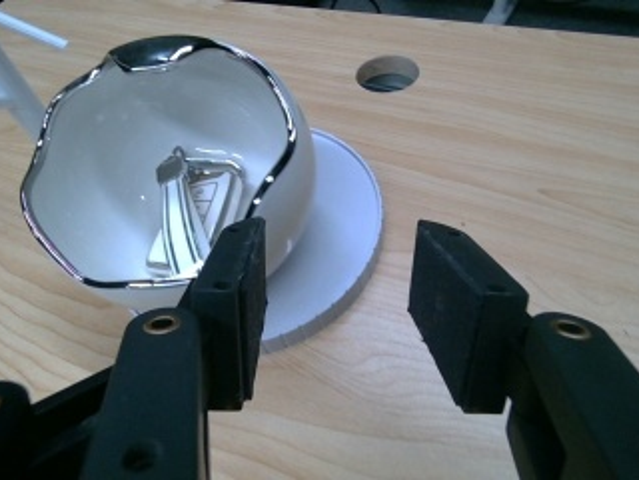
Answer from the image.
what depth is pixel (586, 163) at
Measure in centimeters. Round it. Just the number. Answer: 27
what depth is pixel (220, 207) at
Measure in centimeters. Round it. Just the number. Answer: 24
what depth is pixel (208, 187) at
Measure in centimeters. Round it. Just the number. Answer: 25
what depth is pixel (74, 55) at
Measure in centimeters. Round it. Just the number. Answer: 45
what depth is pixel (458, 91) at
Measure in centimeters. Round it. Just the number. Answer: 32
